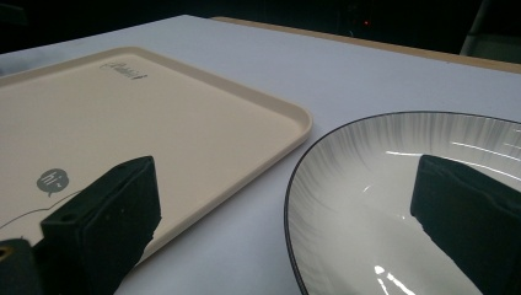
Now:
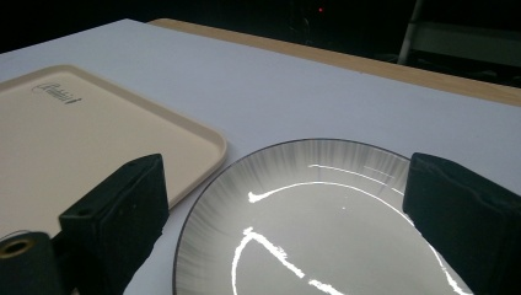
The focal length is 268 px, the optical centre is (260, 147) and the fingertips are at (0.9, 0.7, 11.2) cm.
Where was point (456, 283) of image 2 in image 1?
out of view
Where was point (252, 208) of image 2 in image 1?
[354, 184]
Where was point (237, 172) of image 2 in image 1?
[337, 142]
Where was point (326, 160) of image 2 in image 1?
[440, 135]
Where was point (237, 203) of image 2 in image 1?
[337, 176]
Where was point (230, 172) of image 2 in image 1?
[330, 140]
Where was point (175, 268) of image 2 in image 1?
[287, 233]
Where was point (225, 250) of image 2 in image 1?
[331, 226]
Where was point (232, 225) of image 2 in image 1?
[335, 200]
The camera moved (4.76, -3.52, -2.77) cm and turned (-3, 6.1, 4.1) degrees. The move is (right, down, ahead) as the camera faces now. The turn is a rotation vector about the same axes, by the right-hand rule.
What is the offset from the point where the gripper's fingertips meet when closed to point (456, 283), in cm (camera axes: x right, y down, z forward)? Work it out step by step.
Match in image 1: out of view, so can't triangulate
Depth ≈ 15.9 cm
Right of the camera ≈ 11.8 cm
Down from the camera ≈ 8.2 cm
Offset = (right, down, depth) − fingertips = (11.8, 8.2, 15.9) − (0.9, 0.7, 11.2) = (10.9, 7.5, 4.7) cm
Between the fingers? no
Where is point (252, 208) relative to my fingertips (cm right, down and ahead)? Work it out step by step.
Match in image 1: (354, 184)
Lens distortion: small
With the camera's turn undone = (354, 184) rotated by (3, -6.1, -4.1) degrees = (324, 163)
Shift in x = 324 − 252 = 72 px
Pixels from centre = 324 − 260 = 64 px
Depth = (focal length × move right − pixels from centre × move ahead) ÷ shift = (268 × 4.76 − 64 × (-2.77)) ÷ 72 = (1275.68 − (-177.28)) ÷ 72 = 1452.96 ÷ 72 = 20.2 cm
Right of the camera = (x − centre x) × depth ÷ focal length = (252 − 260) × 20.2 ÷ 268 = -0.6 cm
Down from the camera = (y − centre y) × depth ÷ focal length = (208 − 147) × 20.2 ÷ 268 = 4.6 cm
Offset = (right, down, depth) − fingertips = (-0.6, 4.6, 20.2) − (0.9, 0.7, 11.2) = (-1.5, 3.9, 9.0) cm
Between the fingers? no
